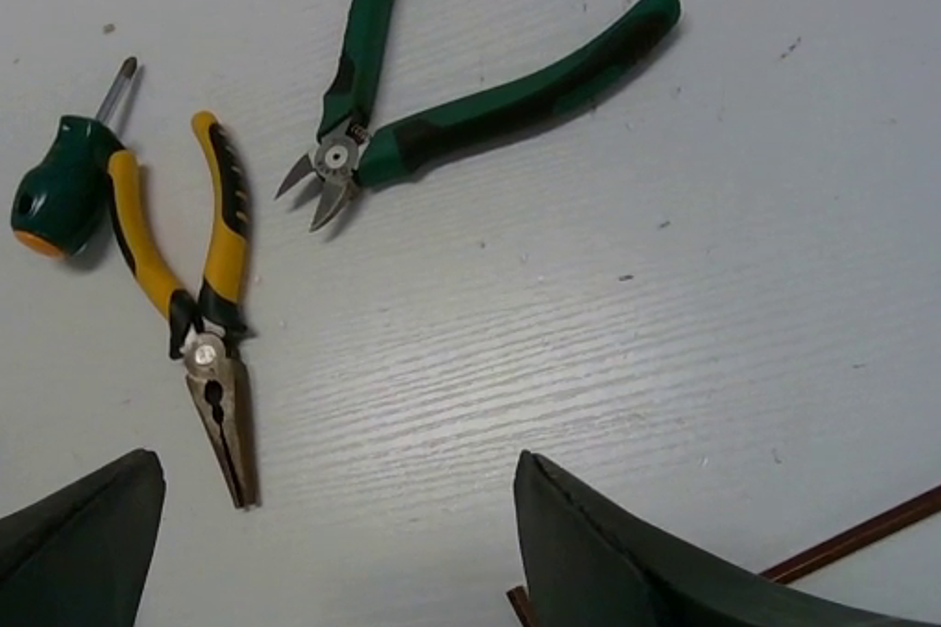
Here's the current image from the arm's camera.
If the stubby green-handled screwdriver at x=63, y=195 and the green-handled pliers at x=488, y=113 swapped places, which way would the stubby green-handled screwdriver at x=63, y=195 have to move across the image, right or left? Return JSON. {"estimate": "right"}
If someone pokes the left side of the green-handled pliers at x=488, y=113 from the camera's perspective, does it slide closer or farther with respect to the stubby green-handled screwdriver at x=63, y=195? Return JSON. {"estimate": "farther"}
